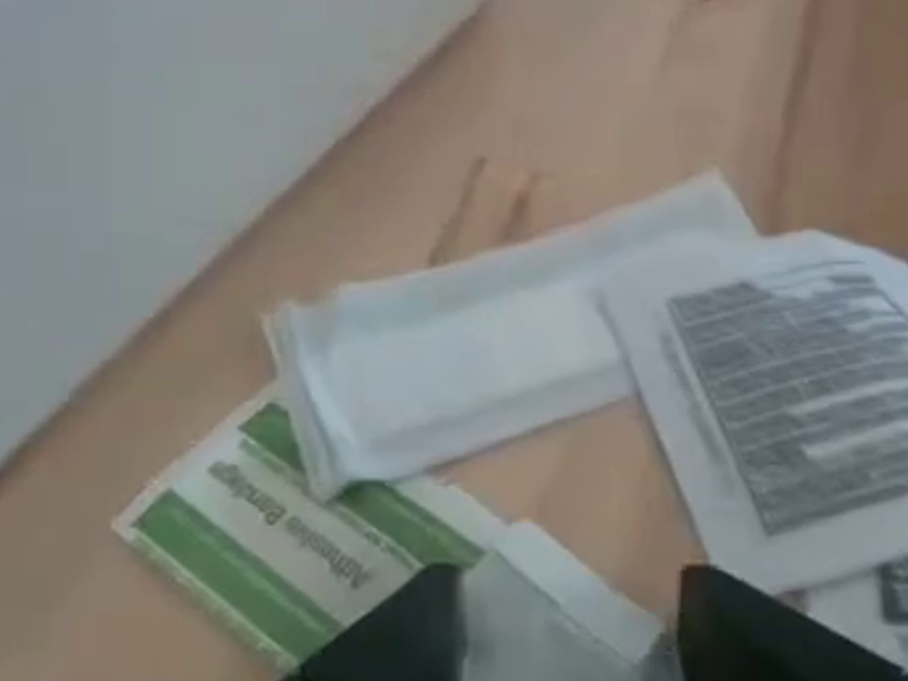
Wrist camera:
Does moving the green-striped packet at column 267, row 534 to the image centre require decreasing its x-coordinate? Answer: no
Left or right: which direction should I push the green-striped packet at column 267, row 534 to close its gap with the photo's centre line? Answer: right
